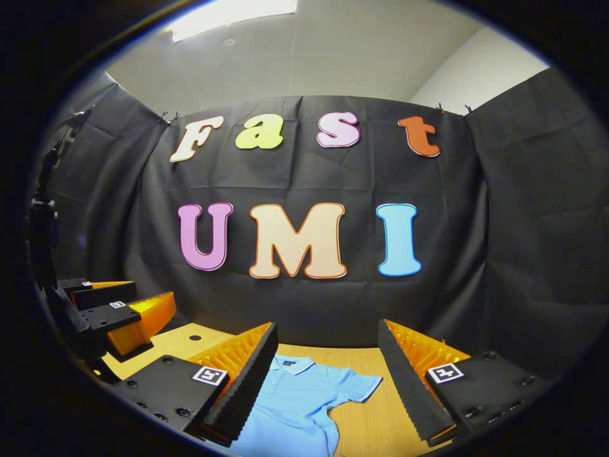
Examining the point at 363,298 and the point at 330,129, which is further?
the point at 330,129

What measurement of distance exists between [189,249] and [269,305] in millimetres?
407

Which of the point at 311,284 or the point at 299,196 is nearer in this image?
the point at 311,284

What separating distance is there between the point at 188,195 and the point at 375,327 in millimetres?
973

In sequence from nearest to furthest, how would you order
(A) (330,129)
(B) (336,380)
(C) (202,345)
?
(B) (336,380), (C) (202,345), (A) (330,129)

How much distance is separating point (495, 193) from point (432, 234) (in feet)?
1.471

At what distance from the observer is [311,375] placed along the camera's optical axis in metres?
0.468

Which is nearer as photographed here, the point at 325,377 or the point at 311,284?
the point at 325,377

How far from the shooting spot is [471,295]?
2.015 feet

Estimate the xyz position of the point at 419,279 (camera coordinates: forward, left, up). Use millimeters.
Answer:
(654, -427, -219)

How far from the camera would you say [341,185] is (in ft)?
2.604

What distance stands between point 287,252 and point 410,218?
0.496 m

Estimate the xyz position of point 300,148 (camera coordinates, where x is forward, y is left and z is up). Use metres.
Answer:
(0.861, 0.027, 0.410)

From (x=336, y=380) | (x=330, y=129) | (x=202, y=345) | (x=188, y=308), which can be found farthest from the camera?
(x=330, y=129)

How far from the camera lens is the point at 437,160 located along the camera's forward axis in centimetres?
76.6

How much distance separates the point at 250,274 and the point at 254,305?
5.57 inches

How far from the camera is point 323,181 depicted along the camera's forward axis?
810 mm

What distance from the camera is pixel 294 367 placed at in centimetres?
51.7

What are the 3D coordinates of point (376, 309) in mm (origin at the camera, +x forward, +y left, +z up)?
(663, -260, -341)

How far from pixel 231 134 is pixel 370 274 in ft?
3.077

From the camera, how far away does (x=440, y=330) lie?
618 millimetres

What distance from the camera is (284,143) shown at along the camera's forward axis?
84.6 centimetres

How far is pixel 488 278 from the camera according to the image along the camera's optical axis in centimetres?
59.4
